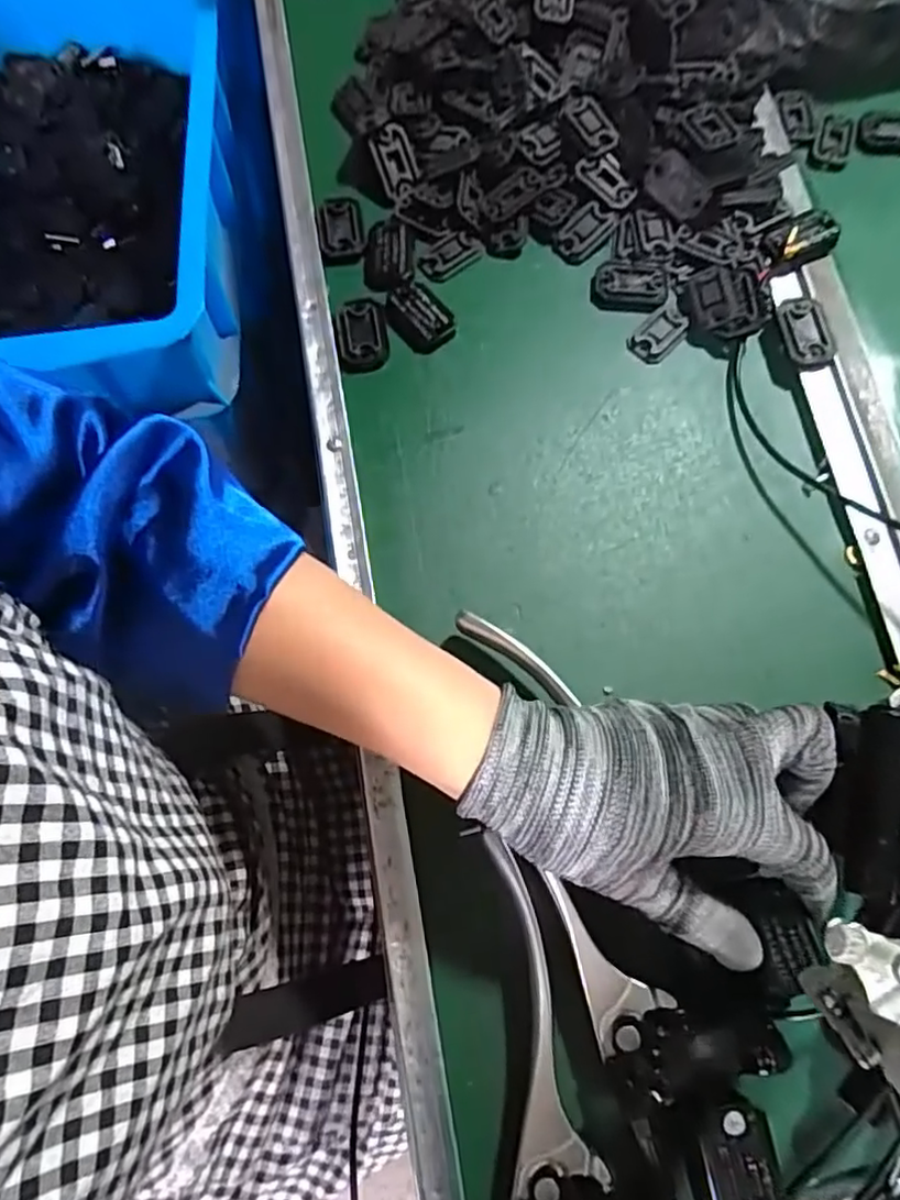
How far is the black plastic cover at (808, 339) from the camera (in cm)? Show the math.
Opposite edges: (792, 298), (817, 370)
True size: about 4.2 cm
Size in pixels = sqrt((817 - 792)^2 + (370 - 298)^2) = 76 px
Focal length: about 680 px
Depth = focal length * true size / size in pixels = 680 * 4.2 / 76 = 37.6 cm
